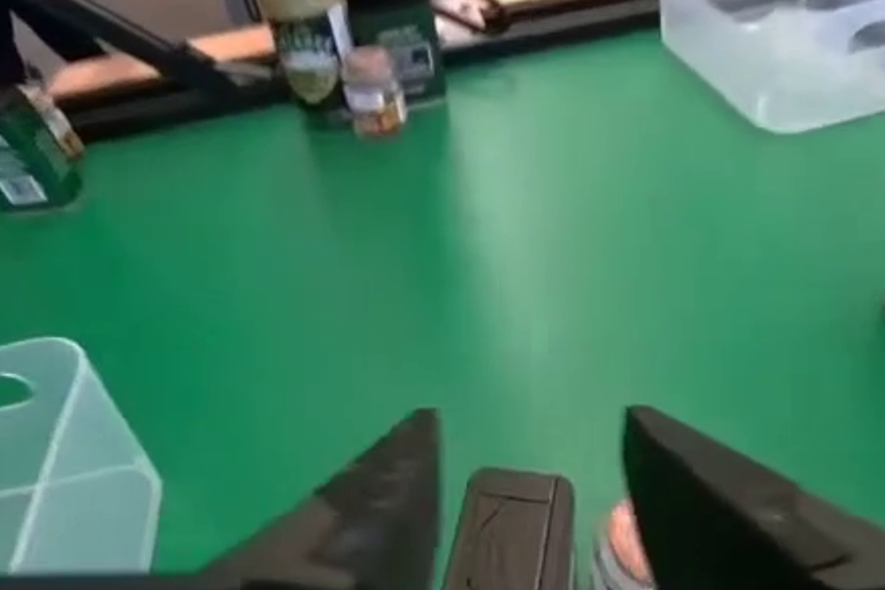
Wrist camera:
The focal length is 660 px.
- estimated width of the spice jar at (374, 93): 1.6 in
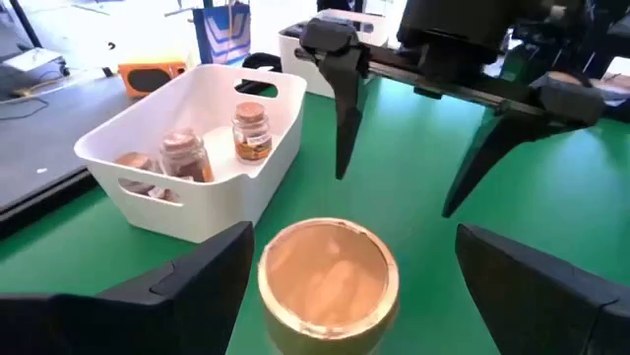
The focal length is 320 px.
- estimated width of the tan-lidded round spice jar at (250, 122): 1.5 in
